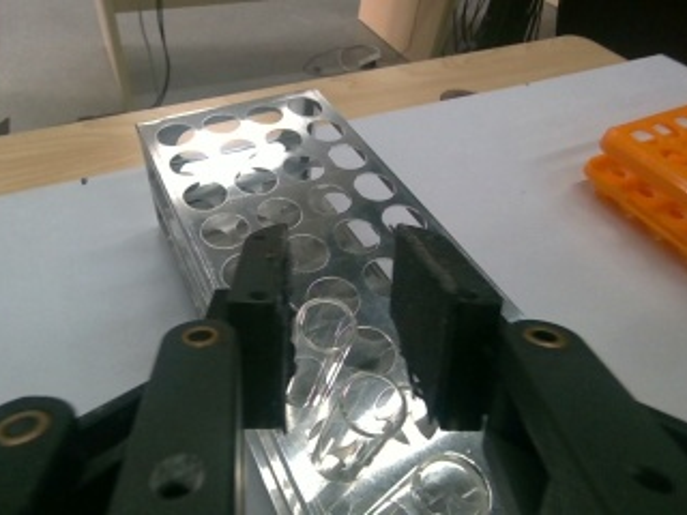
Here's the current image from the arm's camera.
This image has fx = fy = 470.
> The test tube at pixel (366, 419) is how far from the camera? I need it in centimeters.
roughly 13.8 cm
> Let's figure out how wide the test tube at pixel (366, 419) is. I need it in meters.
roughly 0.017 m
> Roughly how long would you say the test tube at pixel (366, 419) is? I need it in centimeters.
roughly 3.4 cm
